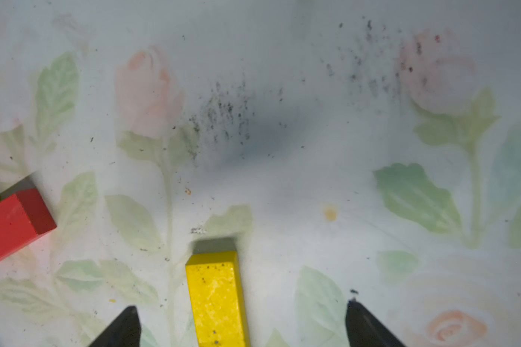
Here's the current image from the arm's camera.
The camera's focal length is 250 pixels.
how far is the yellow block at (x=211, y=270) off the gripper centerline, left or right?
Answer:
13 millimeters left.
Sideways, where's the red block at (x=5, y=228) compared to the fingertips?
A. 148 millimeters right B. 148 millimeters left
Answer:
B. 148 millimeters left
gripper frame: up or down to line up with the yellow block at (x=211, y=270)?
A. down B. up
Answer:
A. down
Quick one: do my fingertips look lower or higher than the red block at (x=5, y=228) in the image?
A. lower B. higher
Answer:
A. lower
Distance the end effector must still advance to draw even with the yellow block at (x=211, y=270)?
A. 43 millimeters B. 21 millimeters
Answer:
A. 43 millimeters
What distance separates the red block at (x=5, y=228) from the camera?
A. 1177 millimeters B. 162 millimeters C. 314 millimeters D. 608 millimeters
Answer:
B. 162 millimeters
